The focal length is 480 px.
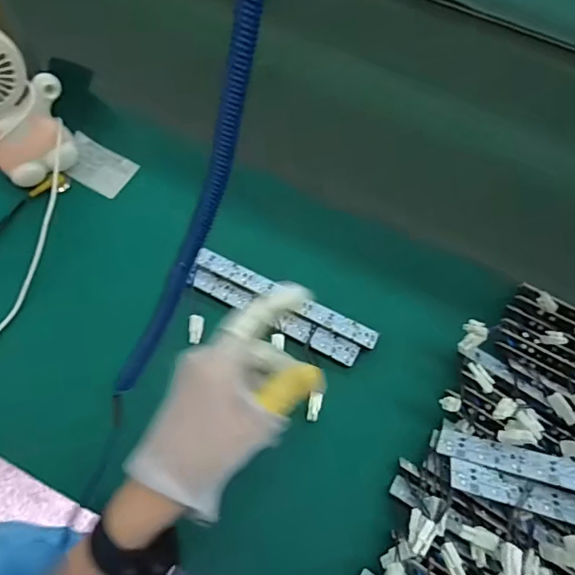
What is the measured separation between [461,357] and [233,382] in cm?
22.8

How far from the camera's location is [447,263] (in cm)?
47.7

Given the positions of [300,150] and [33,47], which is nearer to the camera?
[300,150]

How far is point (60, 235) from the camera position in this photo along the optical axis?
0.481 m

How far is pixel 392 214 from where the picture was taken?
51.4 centimetres

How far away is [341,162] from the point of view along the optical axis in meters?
0.529

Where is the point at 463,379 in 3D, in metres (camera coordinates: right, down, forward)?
(0.156, 0.081, 0.419)

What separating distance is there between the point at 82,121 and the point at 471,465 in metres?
0.513

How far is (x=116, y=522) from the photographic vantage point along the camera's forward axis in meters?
0.290

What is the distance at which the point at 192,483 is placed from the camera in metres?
0.286

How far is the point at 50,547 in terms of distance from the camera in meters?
0.350

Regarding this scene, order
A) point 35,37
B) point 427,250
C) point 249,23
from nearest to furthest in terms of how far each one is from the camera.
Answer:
point 249,23 < point 427,250 < point 35,37

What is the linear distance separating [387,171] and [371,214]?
4.8cm

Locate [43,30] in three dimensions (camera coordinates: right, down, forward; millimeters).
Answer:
(-464, -489, 935)

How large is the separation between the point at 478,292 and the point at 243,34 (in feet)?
1.162

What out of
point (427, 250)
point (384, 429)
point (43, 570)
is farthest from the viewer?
point (427, 250)

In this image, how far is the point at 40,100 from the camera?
0.466 m

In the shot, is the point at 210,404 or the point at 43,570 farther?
the point at 43,570

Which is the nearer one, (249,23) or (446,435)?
(249,23)

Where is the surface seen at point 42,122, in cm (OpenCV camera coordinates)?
(-24.4, -16.4, 48.6)

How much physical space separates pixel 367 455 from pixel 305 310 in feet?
0.464

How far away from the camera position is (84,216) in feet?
1.635

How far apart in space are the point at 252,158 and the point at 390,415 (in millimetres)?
315
